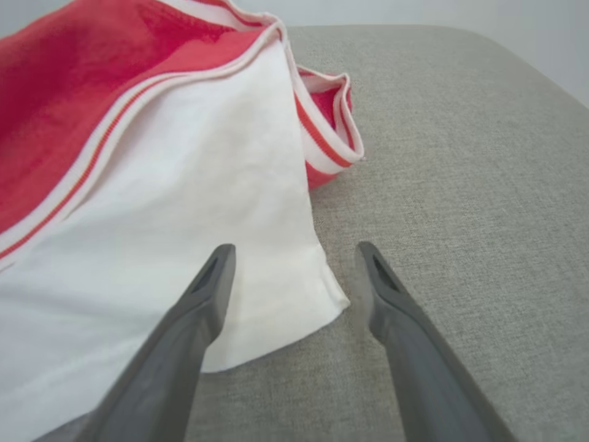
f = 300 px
Give me the depth of point (367,255).
A. 10.3 cm
B. 5.8 cm
Answer:
A
depth from camera for point (422,123)
A. 12.0 cm
B. 4.3 cm
C. 20.1 cm
D. 7.2 cm
Answer:
C
In the actual world, point (367,255) is how far from point (422,123)?
A. 25.9 cm
B. 13.8 cm
Answer:
B
Tell me the distance from the camera to point (31,137).
A. 43.0 cm
B. 11.6 cm
C. 22.4 cm
D. 82.5 cm
Answer:
B
Distance from camera to point (140,415): does it exceed 2 cm?
A. Yes
B. No
Answer:
A
Does the camera see point (550,188) from a shorter distance than point (504,331)?
A. Yes
B. No
Answer:
B
Distance of point (280,251) from the lens?
A. 3.2 cm
B. 24.7 cm
C. 6.3 cm
D. 12.4 cm
Answer:
D
Please determine how far apart point (550,188) and point (504,331) are.
A. 10.4 cm
B. 5.0 cm
Answer:
A
